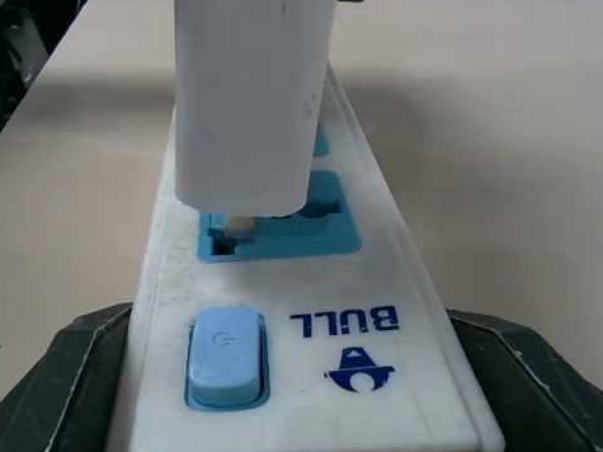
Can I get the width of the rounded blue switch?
11 mm
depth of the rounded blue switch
76 mm
